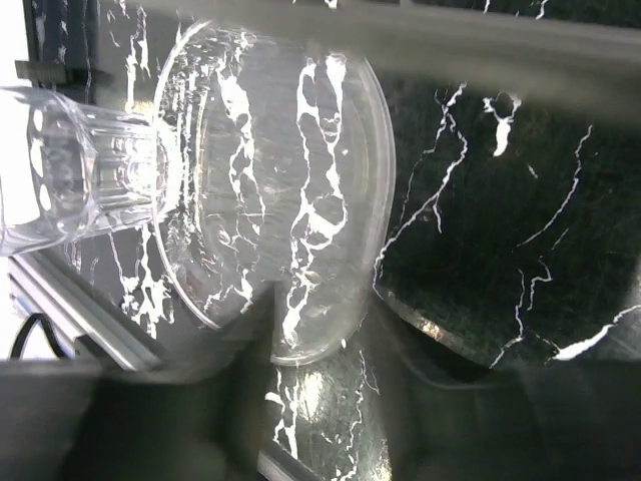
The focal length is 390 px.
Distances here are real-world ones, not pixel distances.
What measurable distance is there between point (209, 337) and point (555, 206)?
105 mm

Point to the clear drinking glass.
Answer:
[80,170]

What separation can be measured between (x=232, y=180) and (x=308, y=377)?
10.7cm

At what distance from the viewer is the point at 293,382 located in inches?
7.89

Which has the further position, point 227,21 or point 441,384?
point 227,21

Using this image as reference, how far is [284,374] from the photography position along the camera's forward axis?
0.667 ft

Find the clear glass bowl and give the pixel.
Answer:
(270, 200)

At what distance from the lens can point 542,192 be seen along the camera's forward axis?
0.118 m

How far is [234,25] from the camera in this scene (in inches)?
7.26

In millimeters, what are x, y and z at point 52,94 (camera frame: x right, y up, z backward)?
(-144, 80, -206)

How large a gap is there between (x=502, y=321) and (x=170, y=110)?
20.5 centimetres

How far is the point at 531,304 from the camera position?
0.125 m

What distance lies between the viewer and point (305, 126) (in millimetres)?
168

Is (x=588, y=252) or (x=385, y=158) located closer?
(x=588, y=252)

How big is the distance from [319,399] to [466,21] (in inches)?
6.60

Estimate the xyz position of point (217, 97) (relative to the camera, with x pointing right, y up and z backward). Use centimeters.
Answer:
(-5.4, 7.5, -19.9)

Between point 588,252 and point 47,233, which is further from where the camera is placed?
point 47,233

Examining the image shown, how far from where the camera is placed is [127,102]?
0.253m

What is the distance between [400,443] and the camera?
0.257 feet
